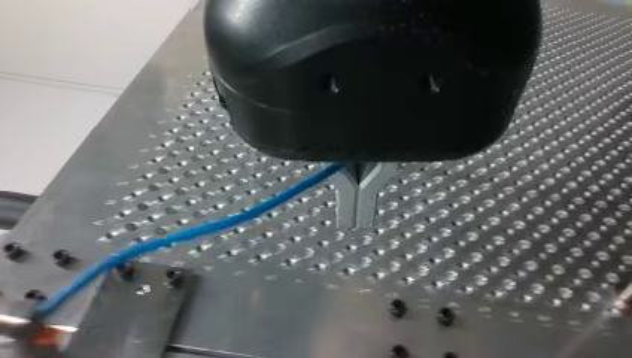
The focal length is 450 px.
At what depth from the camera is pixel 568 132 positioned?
45.9cm

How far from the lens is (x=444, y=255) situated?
0.326 m

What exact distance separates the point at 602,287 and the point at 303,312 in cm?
21.2

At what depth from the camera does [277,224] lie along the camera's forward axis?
326mm

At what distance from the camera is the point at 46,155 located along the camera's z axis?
4.306 feet

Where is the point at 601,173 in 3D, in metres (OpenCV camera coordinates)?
(0.256, -0.014, 0.414)

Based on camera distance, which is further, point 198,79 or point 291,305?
point 198,79

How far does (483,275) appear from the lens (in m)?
0.313

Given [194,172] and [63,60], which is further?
[63,60]

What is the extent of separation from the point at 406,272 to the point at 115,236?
196mm

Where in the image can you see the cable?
(207, 227)

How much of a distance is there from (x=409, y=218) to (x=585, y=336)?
135 millimetres

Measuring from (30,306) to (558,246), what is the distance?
1.159ft

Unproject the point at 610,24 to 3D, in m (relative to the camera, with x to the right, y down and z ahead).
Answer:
(0.451, -0.255, 0.703)

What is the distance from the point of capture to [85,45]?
1.431 m

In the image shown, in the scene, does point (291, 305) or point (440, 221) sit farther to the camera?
point (440, 221)

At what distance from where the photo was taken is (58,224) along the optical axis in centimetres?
30.3

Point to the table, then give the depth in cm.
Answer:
(522, 185), 38.8 cm

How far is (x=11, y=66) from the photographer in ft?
4.970
